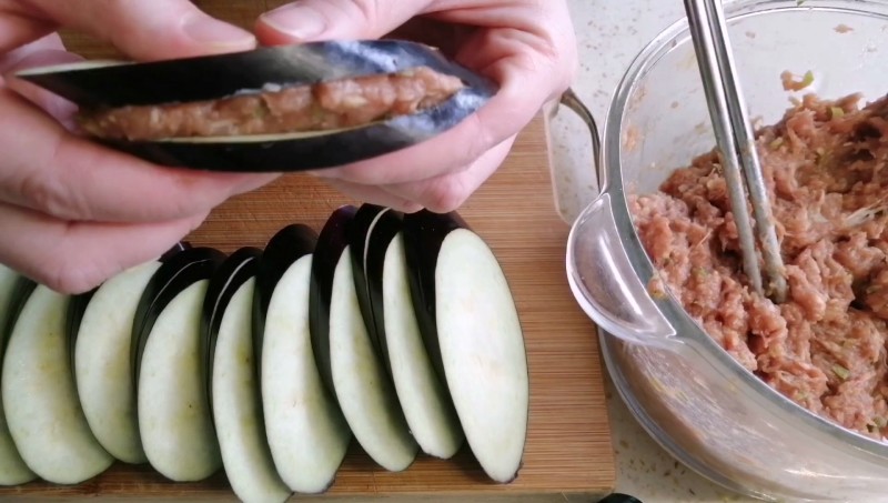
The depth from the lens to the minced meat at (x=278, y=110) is 23.1 cm.
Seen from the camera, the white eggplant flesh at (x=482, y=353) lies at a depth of 38.4 cm.
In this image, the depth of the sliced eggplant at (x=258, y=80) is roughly 22.4 cm.
